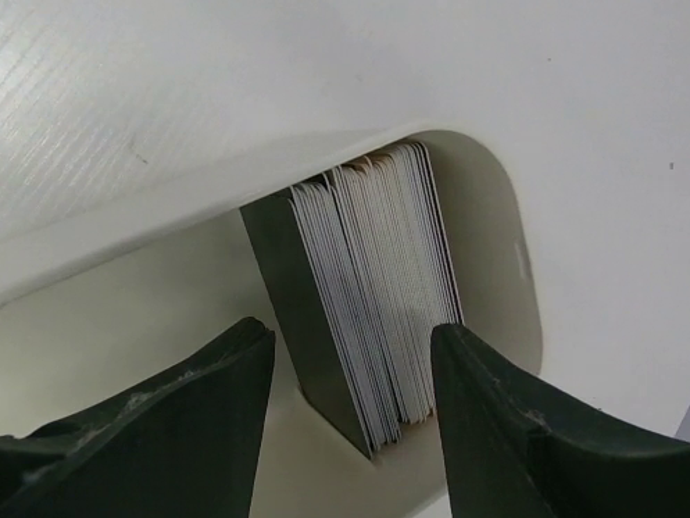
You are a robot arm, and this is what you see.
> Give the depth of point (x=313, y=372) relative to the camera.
About 7.4 inches
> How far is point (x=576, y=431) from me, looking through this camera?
About 2.7 inches
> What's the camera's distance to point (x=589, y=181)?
About 11.0 inches
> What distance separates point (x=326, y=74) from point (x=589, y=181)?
About 6.2 inches
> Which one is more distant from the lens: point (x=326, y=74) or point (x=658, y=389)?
Point (x=658, y=389)
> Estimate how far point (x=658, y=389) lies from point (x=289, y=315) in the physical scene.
About 11.1 inches
